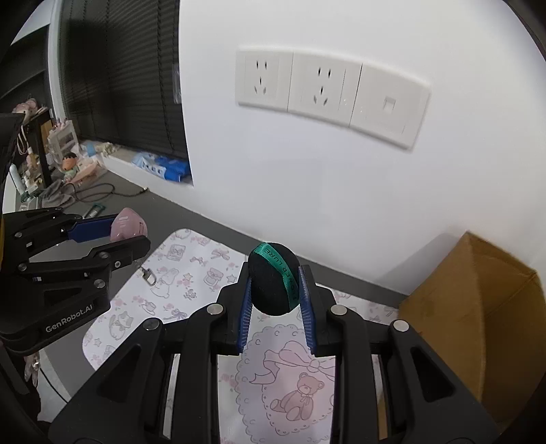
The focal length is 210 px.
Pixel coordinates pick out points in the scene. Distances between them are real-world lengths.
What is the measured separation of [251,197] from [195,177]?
14.3 cm

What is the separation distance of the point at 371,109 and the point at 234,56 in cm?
20.2

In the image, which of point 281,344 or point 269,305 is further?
point 281,344

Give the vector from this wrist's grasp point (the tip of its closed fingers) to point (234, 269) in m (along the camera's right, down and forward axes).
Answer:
(-0.079, 0.071, 0.279)

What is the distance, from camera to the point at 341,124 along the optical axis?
0.24 meters

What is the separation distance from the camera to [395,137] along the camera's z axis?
21.8 centimetres

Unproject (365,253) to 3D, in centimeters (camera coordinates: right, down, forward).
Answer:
(17.0, 7.0, 36.0)

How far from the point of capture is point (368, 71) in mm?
183

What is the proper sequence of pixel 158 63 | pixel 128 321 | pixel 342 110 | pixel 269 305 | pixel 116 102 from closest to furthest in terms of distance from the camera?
1. pixel 269 305
2. pixel 342 110
3. pixel 128 321
4. pixel 158 63
5. pixel 116 102

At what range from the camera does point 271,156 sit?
324mm

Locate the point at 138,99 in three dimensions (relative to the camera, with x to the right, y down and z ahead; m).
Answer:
(-0.369, -0.316, 0.421)

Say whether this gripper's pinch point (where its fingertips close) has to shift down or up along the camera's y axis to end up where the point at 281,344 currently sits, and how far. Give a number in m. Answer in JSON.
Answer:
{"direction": "down", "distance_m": 0.177}

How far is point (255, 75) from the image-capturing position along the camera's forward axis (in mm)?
243

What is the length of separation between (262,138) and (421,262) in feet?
1.16

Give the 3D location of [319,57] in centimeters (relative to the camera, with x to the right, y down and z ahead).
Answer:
(5.5, -19.0, 19.6)

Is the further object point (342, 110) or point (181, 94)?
point (181, 94)

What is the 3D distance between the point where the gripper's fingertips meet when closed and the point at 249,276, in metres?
0.03

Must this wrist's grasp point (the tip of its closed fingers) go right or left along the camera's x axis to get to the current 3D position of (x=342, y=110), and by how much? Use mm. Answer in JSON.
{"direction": "right", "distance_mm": 84}

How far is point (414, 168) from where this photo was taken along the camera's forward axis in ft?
0.76

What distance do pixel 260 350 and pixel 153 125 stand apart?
574 mm

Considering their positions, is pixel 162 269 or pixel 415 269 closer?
pixel 415 269

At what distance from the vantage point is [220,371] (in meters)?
0.26

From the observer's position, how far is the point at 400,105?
19.0 cm

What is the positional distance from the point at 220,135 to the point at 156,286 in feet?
1.03

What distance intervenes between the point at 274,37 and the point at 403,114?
0.617 ft

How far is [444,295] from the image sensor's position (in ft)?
0.68

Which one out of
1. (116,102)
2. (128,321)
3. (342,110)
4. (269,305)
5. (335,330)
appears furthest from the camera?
(116,102)
